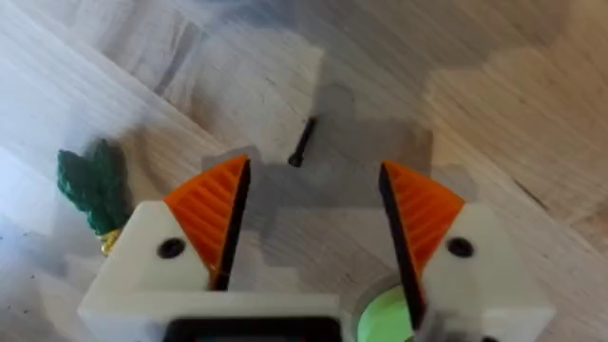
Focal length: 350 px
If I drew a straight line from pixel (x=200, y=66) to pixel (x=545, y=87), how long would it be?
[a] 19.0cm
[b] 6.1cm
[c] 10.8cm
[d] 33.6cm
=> [a]
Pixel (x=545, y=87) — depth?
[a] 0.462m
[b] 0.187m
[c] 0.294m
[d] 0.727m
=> [b]
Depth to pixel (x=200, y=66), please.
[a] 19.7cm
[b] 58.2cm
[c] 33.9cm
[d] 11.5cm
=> [a]
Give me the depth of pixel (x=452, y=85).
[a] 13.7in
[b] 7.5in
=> [b]
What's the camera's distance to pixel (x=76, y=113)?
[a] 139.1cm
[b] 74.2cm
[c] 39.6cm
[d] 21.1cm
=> [d]
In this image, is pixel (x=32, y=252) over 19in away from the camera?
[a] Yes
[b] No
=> [b]
